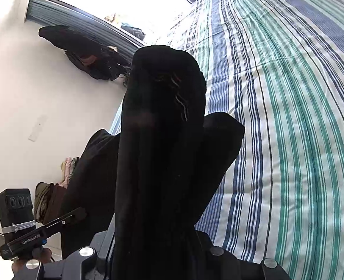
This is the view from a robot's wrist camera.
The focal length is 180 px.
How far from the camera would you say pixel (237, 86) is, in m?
Around 0.35 m.
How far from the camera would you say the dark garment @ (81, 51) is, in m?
Around 1.98 m.
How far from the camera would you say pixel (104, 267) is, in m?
Around 0.06 m.
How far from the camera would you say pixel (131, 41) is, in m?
Around 2.45 m.
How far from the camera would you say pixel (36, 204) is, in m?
Around 1.29 m.
